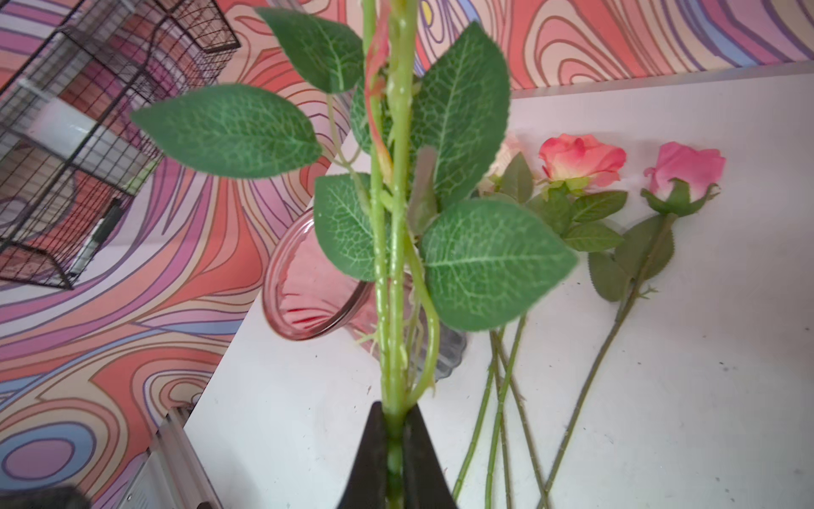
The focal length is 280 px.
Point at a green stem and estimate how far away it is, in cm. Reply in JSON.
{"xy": [625, 304], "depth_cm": 27.5}
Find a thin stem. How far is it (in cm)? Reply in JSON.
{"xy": [490, 377], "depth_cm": 30.4}
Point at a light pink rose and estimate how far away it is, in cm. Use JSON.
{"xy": [575, 156], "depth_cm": 31.6}
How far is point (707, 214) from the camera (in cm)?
27.6
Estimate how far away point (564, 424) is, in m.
0.260
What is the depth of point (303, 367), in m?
0.439
